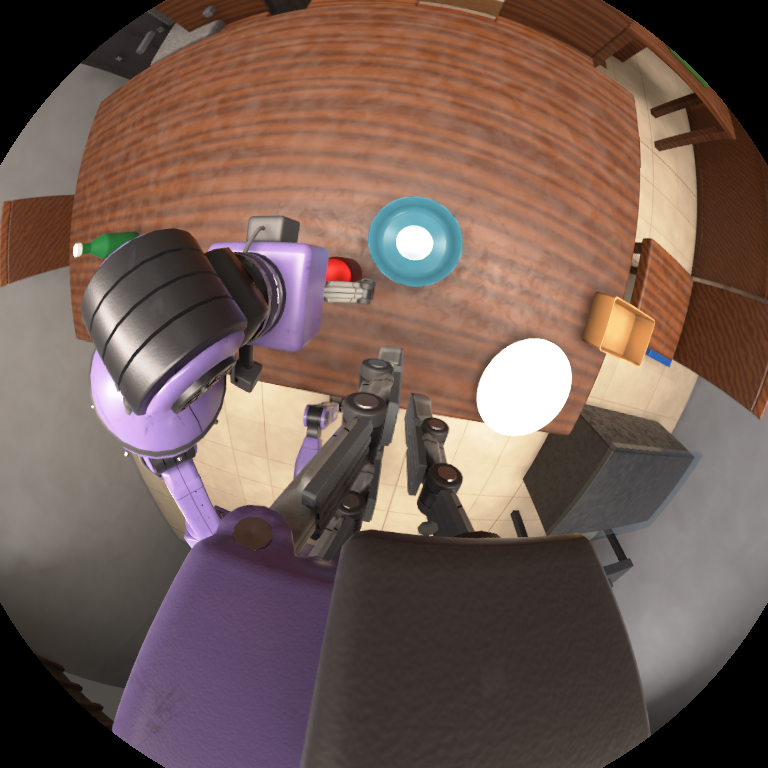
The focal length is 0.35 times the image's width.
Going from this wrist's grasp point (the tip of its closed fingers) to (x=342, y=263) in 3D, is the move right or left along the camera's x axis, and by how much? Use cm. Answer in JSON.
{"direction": "left", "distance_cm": 7.6}

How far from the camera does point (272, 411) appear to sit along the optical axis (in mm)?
1602

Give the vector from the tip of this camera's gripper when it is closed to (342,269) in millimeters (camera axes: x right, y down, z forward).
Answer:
(-76, -206, 247)

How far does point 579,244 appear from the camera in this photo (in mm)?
426

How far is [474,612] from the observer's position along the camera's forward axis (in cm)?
1.5

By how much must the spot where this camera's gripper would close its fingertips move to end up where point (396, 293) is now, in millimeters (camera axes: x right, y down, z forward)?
(16, -204, 364)

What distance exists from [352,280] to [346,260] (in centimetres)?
3.6

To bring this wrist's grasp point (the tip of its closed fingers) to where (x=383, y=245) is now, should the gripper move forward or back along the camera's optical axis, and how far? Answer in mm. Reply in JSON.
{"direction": "forward", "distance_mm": 309}

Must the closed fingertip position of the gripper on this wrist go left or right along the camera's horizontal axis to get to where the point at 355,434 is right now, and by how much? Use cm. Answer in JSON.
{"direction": "left", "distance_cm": 1.7}

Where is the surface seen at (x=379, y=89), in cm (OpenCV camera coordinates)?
(-0.9, -62.2, 31.2)

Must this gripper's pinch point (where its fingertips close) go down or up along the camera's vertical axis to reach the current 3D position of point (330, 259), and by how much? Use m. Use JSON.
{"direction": "up", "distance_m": 0.223}

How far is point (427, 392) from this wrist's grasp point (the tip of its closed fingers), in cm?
46.3

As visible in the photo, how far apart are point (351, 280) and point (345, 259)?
0.038 meters

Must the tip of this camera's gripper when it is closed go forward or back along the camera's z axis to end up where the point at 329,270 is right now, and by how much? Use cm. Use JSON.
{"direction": "forward", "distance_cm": 24.9}

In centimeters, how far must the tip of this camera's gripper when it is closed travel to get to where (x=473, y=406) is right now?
50.7

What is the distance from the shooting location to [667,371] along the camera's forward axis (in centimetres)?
126.1

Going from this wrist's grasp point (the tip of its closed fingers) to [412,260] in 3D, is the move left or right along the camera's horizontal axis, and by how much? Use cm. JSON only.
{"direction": "right", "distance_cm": 4.7}

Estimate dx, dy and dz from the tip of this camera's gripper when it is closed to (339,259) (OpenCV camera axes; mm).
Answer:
(-81, -222, 241)

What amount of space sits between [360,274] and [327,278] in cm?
9.7

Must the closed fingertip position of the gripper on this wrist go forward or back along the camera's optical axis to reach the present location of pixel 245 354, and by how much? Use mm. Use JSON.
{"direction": "forward", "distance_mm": 48}
